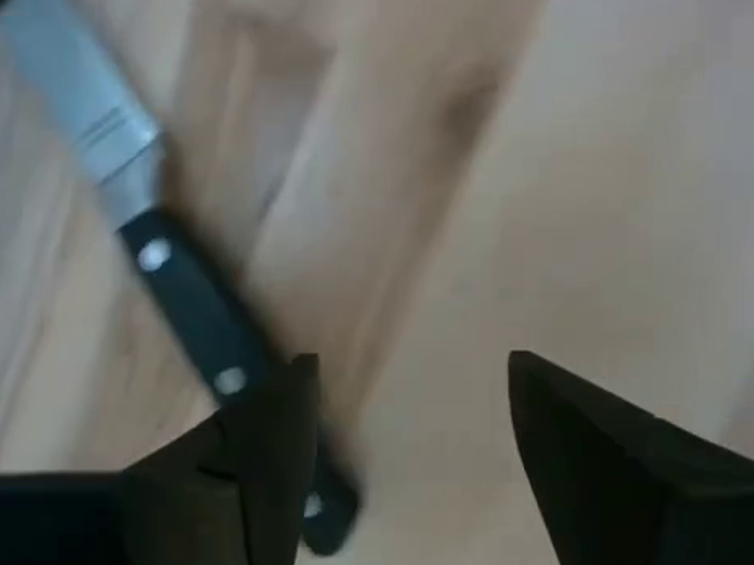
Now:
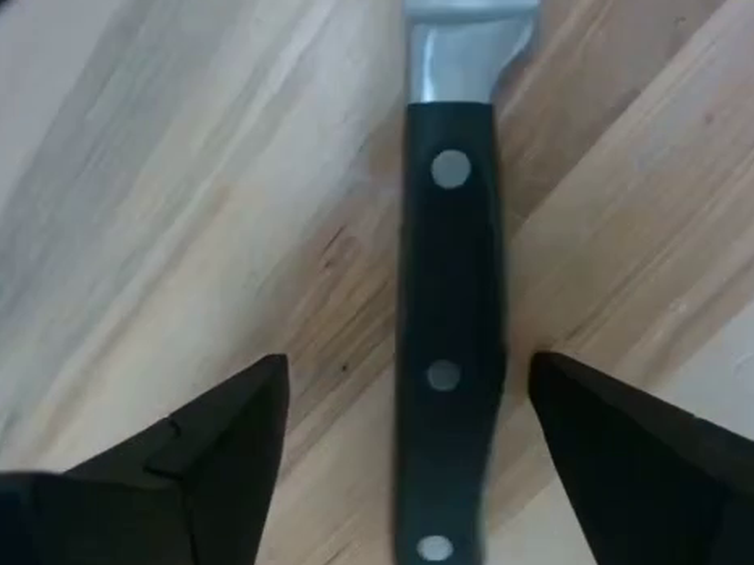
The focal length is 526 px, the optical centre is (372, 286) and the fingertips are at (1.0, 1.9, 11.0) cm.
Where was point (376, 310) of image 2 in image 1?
[170, 375]
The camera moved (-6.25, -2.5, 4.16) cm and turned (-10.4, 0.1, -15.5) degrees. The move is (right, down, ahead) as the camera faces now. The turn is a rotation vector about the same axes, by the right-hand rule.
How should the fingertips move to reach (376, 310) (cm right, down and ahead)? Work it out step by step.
Same point in image 1: (170, 375)
Lens distortion: small
Corrected for the turn = (170, 375) rotated by (10.4, -0.1, 15.5) degrees = (166, 223)
Disparity in x = 166 − 376 = -210 px
Pixels from centre = 166 − 372 = -206 px
Depth = (focal length × move right − pixels from centre × move ahead) / disparity = (526 × (-6.25) − (-206) × 4.16) / (-210) = (-3287.5 − (-856.96)) / (-210) = -2430.54 / (-210) = 11.6 cm
Right of the camera = (x − centre x) × depth / focal length = (376 − 372) × 11.6 / 526 = 0.1 cm
Down from the camera = (y − centre y) × depth / focal length = (310 − 286) × 11.6 / 526 = 0.5 cm
Offset = (right, down, depth) − fingertips = (0.1, 0.5, 11.6) − (1.0, 1.9, 11.0) = (-0.9, -1.4, 0.6) cm
Between the fingers? maybe
